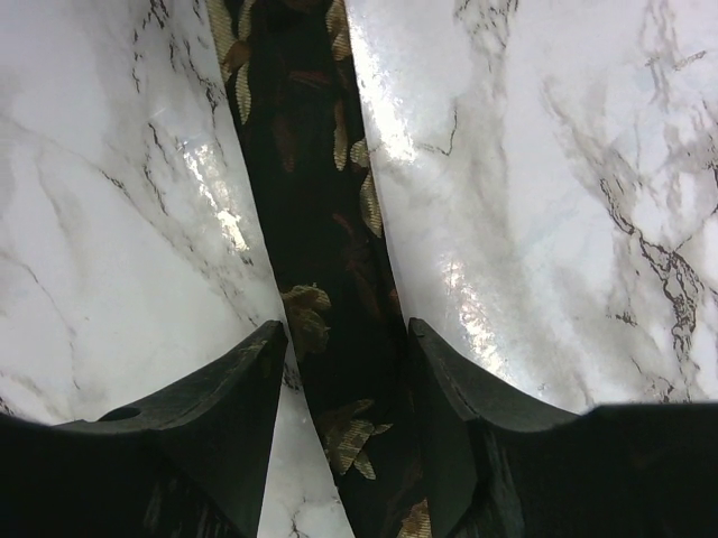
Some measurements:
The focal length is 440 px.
<question>Depth ordering question: the spot at pixel (x=462, y=25) in front of the spot at pixel (x=29, y=379) relative to the camera? (Y/N)</question>
<answer>Y</answer>
<question>I want to know how far the spot at pixel (x=286, y=342) is from the spot at pixel (x=624, y=39). [cm]</question>
<answer>~14.5 centimetres</answer>
<question>Compute the depth of the spot at pixel (x=358, y=232) in camera coordinates. [cm]</question>
<answer>~14.3 centimetres</answer>
<question>The spot at pixel (x=217, y=18) is how far from the spot at pixel (x=29, y=379) in cm?</question>
<answer>~14.3 centimetres</answer>
<question>Need depth of the spot at pixel (x=286, y=342) from the camera. [cm]</question>
<answer>~14.9 centimetres</answer>
<question>What's the depth to the spot at pixel (x=110, y=243) in cm?</question>
<answer>~15.0 centimetres</answer>
<question>So how far away from us is the spot at pixel (x=624, y=39) in this picture in cm?</question>
<answer>~13.5 centimetres</answer>
<question>I'd like the distance from the camera to the spot at pixel (x=217, y=18). [cm]</question>
<answer>~13.7 centimetres</answer>
